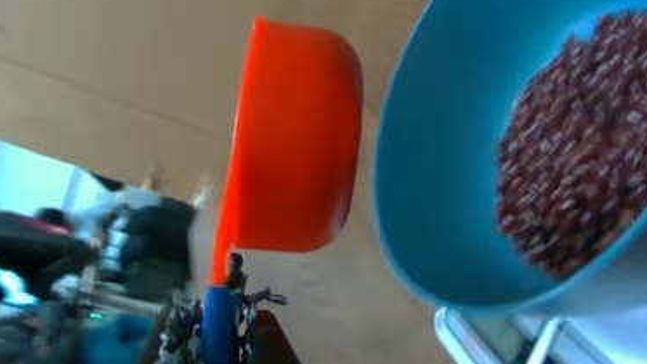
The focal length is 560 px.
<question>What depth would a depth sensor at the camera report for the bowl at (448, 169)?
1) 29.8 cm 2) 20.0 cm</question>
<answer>1</answer>
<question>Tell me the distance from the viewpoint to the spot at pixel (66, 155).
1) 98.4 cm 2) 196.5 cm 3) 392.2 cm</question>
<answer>1</answer>
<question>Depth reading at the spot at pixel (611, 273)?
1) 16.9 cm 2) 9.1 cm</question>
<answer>1</answer>
